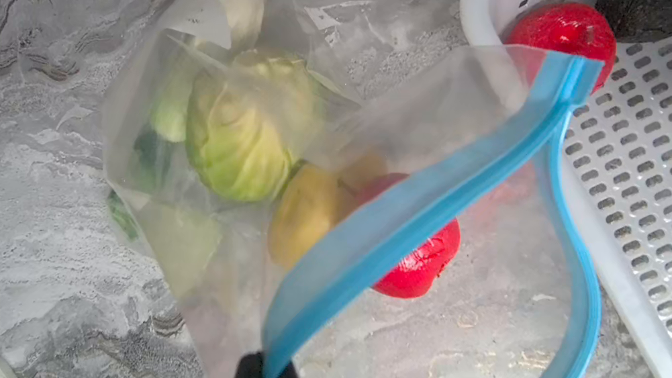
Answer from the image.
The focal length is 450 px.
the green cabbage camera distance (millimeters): 268
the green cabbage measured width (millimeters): 79
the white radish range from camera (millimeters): 324
